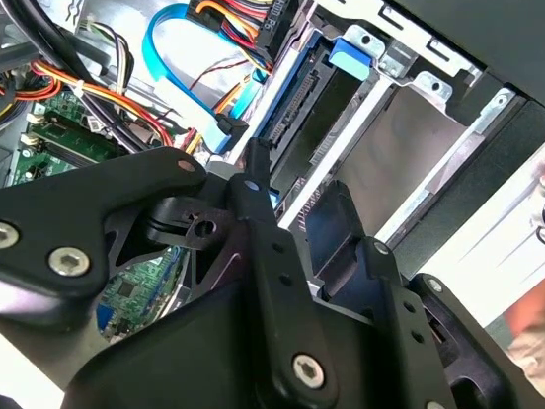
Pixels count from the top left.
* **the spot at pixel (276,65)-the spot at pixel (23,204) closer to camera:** the spot at pixel (23,204)
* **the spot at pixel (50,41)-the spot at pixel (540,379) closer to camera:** the spot at pixel (50,41)
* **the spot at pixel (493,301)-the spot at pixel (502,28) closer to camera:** the spot at pixel (502,28)
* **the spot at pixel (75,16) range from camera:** 238 millimetres
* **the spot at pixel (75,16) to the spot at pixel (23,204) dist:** 217 millimetres
